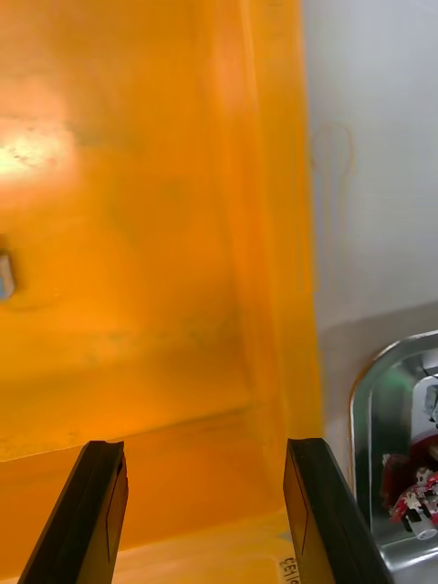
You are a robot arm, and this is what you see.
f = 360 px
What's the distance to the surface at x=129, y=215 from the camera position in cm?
17.1 cm
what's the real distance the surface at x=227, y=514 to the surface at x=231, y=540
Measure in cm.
1.2 cm
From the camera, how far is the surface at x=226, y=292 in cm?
19.2 cm
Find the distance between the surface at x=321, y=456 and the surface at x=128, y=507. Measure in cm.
13.2 cm
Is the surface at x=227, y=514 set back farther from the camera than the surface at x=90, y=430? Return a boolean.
false
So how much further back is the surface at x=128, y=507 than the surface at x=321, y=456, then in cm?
8.9 cm
